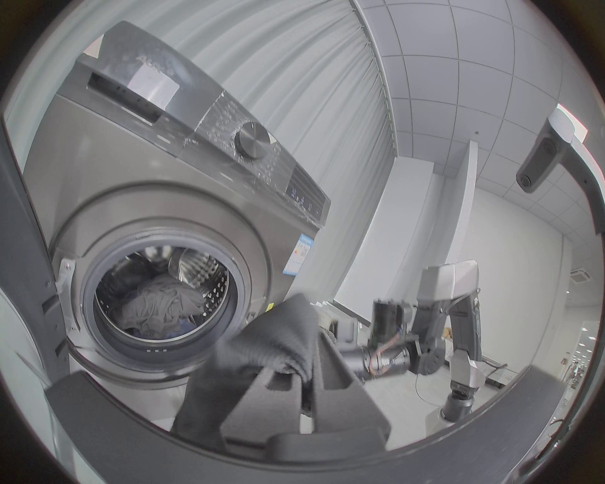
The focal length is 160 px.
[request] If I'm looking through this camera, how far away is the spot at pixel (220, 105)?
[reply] 0.175 m
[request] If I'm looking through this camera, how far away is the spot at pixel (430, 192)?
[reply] 2.235 m
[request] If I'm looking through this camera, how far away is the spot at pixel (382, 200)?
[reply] 2.527 m
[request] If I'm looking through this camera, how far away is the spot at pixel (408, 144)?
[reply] 2.168 m
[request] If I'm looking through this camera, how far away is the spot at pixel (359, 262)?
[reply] 2.501 m
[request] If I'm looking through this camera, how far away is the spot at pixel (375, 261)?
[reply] 2.381 m
